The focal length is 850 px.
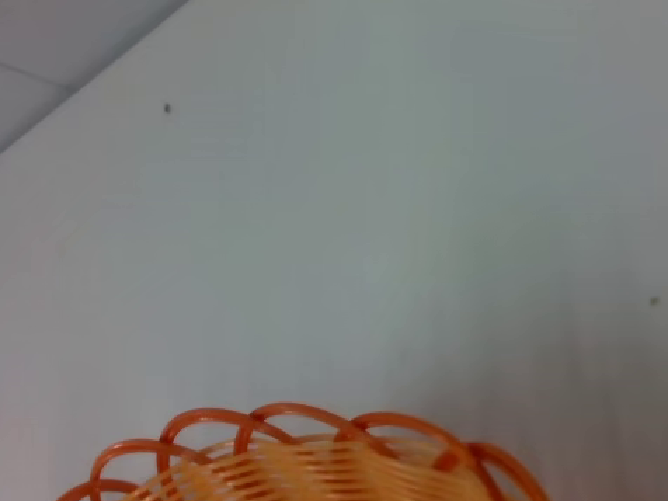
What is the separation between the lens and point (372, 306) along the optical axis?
12.47 inches

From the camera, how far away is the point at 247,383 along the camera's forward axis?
364mm

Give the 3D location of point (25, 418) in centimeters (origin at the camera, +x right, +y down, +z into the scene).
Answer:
(-18.0, 9.9, 51.5)

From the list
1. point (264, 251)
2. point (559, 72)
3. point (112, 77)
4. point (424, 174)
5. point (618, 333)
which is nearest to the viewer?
point (618, 333)

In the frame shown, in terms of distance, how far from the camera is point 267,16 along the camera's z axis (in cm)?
41.2

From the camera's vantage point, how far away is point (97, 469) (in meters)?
0.44

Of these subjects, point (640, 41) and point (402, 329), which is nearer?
point (640, 41)

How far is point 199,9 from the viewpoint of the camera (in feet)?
1.52

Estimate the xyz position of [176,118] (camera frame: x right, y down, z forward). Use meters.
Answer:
(-0.084, -0.070, 0.458)

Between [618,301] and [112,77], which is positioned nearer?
[618,301]

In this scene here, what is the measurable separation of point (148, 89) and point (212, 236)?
4.94 inches

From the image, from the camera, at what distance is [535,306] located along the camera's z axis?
0.26m

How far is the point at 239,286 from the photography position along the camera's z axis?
0.38 m

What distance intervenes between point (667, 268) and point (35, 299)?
0.41 meters

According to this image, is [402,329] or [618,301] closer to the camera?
[618,301]

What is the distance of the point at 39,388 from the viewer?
511 millimetres

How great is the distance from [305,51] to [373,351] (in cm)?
14.8

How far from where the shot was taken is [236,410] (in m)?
0.37

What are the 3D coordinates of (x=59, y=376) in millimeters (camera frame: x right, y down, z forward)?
(-155, 72, 496)

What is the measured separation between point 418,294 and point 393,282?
0.01m

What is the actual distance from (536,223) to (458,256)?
33 millimetres

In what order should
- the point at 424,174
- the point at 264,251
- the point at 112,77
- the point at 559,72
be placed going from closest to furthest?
the point at 559,72 → the point at 424,174 → the point at 264,251 → the point at 112,77

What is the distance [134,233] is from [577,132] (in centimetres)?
27.5
